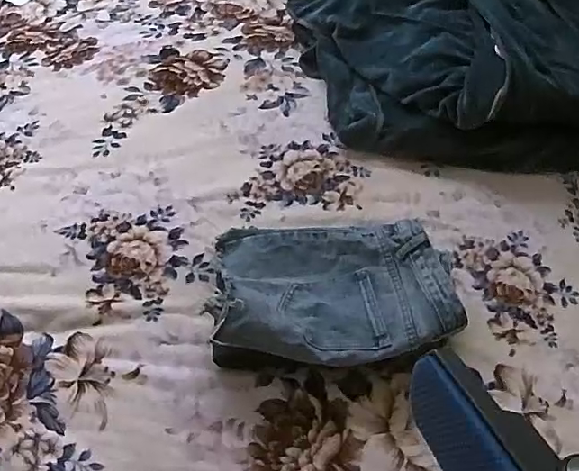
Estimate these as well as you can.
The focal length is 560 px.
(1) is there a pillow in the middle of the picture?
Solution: no, there isn't
(2) Pick the farther one: the spot at pixel (x=540, y=293) or the spot at pixel (x=285, y=158).
Solution: The spot at pixel (x=285, y=158).
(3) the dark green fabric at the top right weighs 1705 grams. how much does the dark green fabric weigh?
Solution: the dark green fabric weighs 1705 grams.
(4) What depth does the camera see the spot at pixel (x=426, y=155) at?
Solution: 100.0 cm.
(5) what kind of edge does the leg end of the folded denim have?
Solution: frayed and ragged
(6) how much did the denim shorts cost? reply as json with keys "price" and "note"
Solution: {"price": null, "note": "can't tell the price from the photo"}
(7) Compare the floral bedspread seen at (x=89, y=155) with the spot at pixel (x=385, y=358): which one is closer to the camera?
Solution: The spot at pixel (x=385, y=358).
